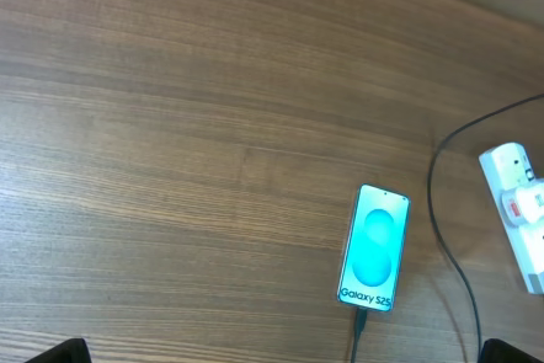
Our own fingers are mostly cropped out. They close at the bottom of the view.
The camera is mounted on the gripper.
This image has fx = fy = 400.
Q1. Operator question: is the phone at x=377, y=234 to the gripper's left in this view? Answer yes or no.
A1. no

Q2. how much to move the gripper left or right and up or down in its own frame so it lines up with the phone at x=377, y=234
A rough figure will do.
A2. 11 centimetres right / 16 centimetres down

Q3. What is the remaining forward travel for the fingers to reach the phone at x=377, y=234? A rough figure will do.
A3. 36 centimetres

